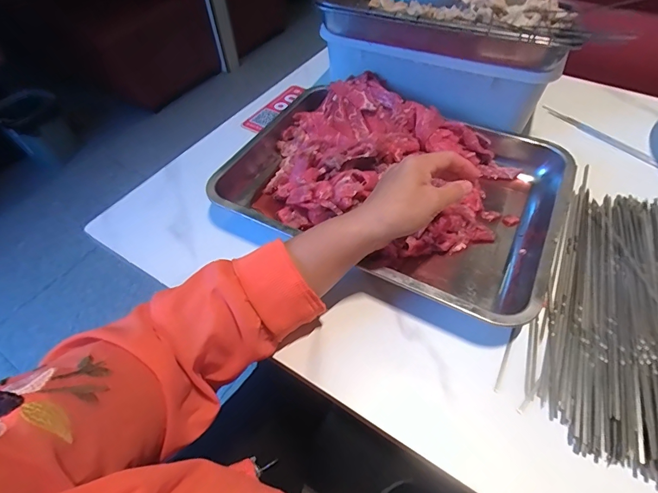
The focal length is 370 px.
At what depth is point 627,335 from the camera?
1.160 ft

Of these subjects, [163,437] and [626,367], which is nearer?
[163,437]

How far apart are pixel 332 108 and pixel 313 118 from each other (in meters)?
0.049

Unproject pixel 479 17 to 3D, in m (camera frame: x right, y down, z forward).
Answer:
(0.216, -0.330, 0.533)

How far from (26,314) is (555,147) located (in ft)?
5.256

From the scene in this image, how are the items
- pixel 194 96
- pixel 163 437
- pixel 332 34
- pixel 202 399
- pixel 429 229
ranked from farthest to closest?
1. pixel 194 96
2. pixel 332 34
3. pixel 429 229
4. pixel 202 399
5. pixel 163 437

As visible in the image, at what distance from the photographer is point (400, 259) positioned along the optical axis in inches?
16.81

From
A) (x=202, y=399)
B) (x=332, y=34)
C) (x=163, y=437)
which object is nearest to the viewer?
(x=163, y=437)

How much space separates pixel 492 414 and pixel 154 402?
0.936 ft

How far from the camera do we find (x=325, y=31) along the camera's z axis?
53.8cm

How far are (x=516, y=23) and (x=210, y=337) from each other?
21.43 inches

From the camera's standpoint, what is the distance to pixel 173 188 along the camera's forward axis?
0.513 meters

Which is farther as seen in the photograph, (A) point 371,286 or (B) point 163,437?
(A) point 371,286

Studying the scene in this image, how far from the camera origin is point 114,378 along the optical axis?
0.847 feet

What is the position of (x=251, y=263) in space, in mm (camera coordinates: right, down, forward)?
(-71, 15, 340)

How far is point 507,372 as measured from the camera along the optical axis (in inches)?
13.87

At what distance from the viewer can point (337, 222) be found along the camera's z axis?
0.335 m

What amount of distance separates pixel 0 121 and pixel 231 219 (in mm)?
1516

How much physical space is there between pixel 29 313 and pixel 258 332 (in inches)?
53.99

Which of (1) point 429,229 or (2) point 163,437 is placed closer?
(2) point 163,437

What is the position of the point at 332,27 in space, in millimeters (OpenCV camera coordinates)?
(5, -312, 527)

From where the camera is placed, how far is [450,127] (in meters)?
0.499

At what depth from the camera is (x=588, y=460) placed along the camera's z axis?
0.303 meters
